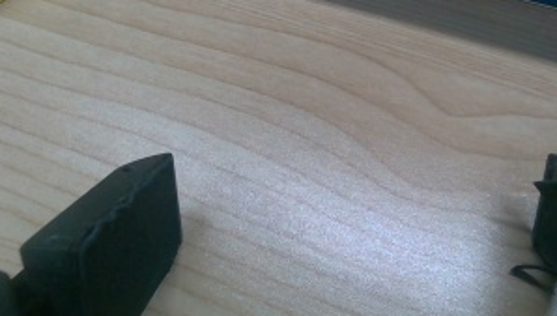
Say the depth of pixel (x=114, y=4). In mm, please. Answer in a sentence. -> The distance between the lens and pixel (x=114, y=4) is 142 millimetres.
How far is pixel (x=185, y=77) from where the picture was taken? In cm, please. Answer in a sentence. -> Pixel (x=185, y=77) has a depth from the camera of 12.5 centimetres.
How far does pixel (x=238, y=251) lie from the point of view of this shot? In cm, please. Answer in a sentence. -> The distance between the lens and pixel (x=238, y=251) is 9.9 centimetres.
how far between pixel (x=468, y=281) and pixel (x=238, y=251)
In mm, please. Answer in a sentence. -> As the crow flies, pixel (x=468, y=281) to pixel (x=238, y=251) is 54 millimetres.
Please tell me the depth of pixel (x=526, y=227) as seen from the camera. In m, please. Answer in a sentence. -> Pixel (x=526, y=227) lies at roughly 0.094 metres from the camera.
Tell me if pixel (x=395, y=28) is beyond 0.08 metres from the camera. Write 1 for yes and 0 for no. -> 1
